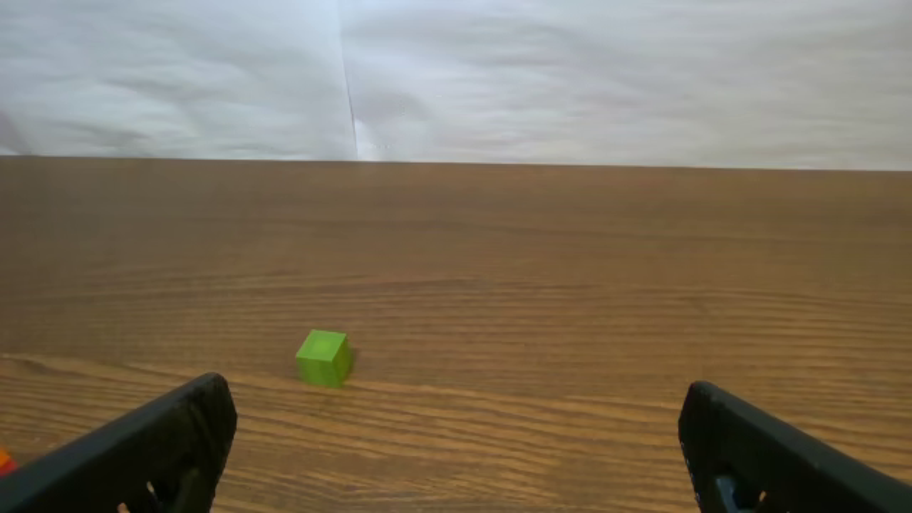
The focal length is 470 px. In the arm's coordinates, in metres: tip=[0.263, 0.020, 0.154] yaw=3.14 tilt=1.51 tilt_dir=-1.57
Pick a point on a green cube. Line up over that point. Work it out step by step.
Green cube: at (324, 355)
Going straight down, the gripper lands: below the image
Offset right in the image ≈ -0.095 m
Offset up in the image ≈ 0.164 m
Image right, in the arm's axes = (cos(yaw), sin(yaw)) = (cos(3.14), sin(3.14)) = (-1.000, 0.002)
Image up, in the arm's axes = (-sin(yaw), cos(yaw)) = (-0.002, -1.000)
Move = offset right × image right + offset up × image up = -0.095 × (-1.000, 0.002) + 0.164 × (-0.002, -1.000) = (0.095, -0.164) m
New position = tip + move = (0.263, 0.020) + (0.095, -0.164) = (0.358, -0.144) m
Distance to move = √(0.095² + (-0.164)²) = 0.190 m
Lined up already (within 0.02 m)? 0.190 ≥ 0.02, so no
